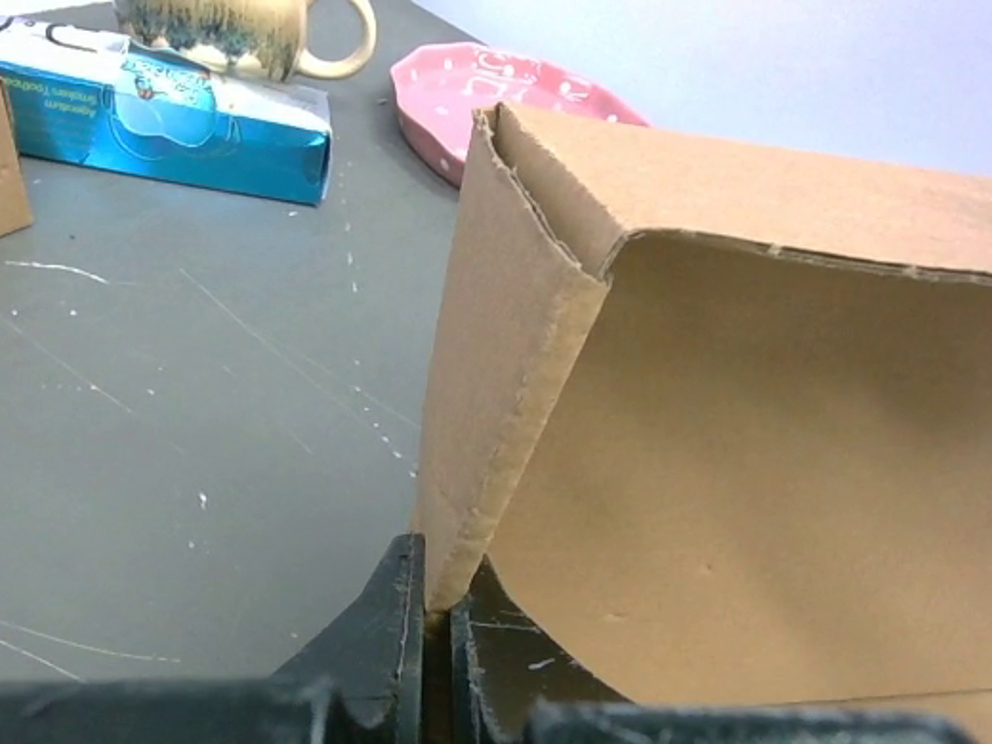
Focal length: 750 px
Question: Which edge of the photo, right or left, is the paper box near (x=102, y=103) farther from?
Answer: right

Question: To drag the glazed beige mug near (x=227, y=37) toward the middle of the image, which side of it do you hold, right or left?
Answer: right

